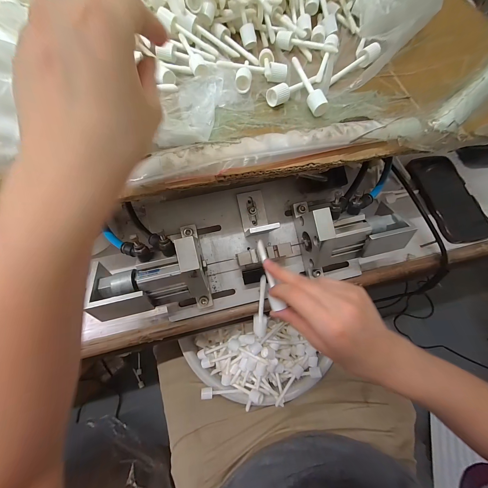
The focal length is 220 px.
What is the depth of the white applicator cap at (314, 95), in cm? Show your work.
Edge pixels: (292, 58), (323, 113)
True size ≈ 7.5 cm
Size in the image = √((323 − 292)² + (113 − 58)²) = 63 px
Distance = focal length × true size ÷ size in the image = 220 × 7.5 ÷ 63 = 26.2 cm
